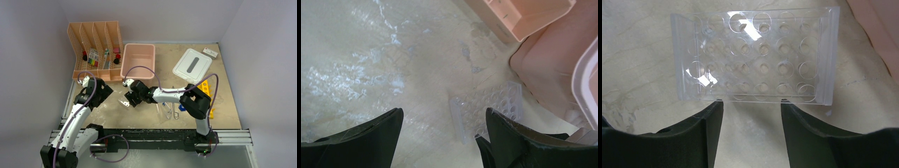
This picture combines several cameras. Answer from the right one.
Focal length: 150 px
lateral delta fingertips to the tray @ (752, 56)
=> right: 0.1 cm
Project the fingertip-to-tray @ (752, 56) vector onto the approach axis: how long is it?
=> 4.1 cm
